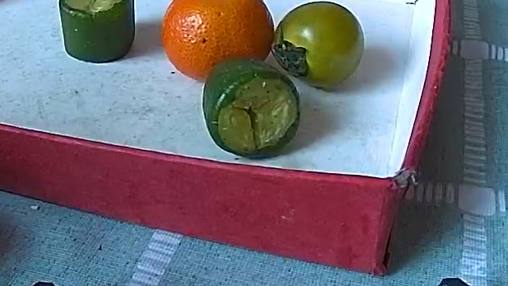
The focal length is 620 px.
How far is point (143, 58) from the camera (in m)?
0.256
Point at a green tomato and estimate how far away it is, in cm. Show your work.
Pixel: (319, 44)
Opposite edges: (276, 34), (362, 53)
Span in pixels = sqrt((362 - 276)^2 + (53 - 34)^2) = 88 px
Real span ≈ 3.3 cm
Depth = focal length * real span / span in pixels = 620 * 3.3 / 88 = 23.2 cm
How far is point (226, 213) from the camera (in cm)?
16.5
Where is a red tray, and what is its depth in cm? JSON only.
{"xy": [122, 184], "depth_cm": 16.9}
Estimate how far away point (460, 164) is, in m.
0.204
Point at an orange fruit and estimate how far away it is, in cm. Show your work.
Pixel: (216, 28)
Opposite edges: (162, 45), (266, 8)
Span in pixels = sqrt((266 - 162)^2 + (45 - 8)^2) = 110 px
Real span ≈ 4.3 cm
Depth = focal length * real span / span in pixels = 620 * 4.3 / 110 = 24.2 cm
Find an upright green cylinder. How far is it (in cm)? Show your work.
Pixel: (96, 16)
Opposite edges: (60, 20), (134, 16)
Span in pixels = sqrt((134 - 60)^2 + (20 - 16)^2) = 74 px
Real span ≈ 3.1 cm
Depth = focal length * real span / span in pixels = 620 * 3.1 / 74 = 26.0 cm
